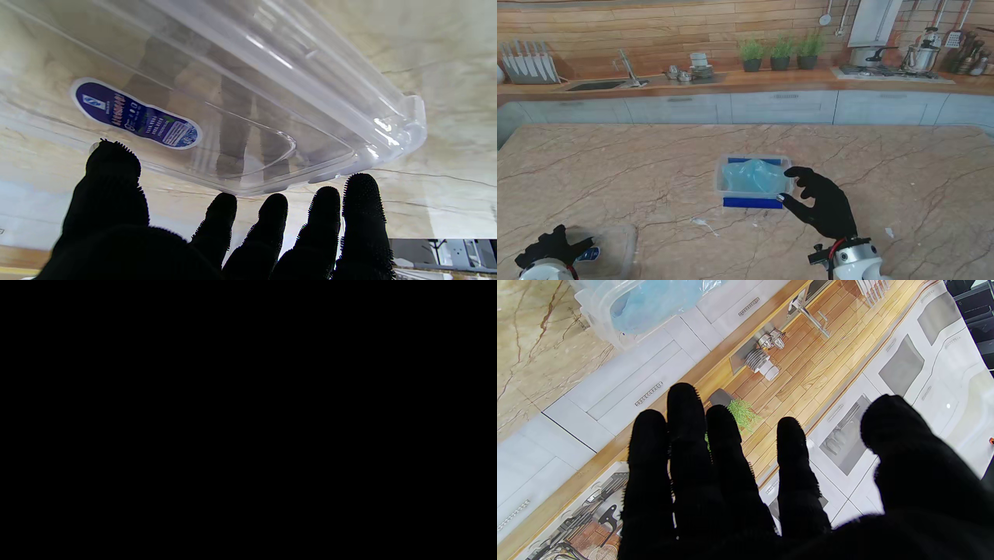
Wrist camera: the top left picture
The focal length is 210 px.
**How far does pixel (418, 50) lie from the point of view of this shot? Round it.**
Approx. 0.06 m.

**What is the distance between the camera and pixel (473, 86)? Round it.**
Approx. 0.07 m.

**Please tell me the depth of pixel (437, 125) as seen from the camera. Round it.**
Approx. 0.09 m.

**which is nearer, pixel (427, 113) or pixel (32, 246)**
Pixel (427, 113).

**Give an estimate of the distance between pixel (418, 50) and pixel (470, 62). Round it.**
Approx. 0.02 m.

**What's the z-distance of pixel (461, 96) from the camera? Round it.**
Approx. 0.08 m.

